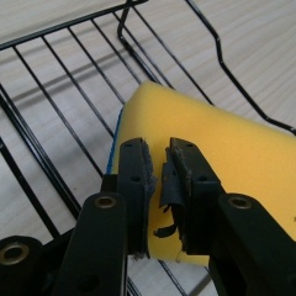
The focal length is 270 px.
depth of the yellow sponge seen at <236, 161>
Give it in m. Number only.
0.109
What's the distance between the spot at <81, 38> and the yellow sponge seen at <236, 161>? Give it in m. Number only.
0.155
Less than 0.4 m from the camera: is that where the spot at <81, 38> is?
yes
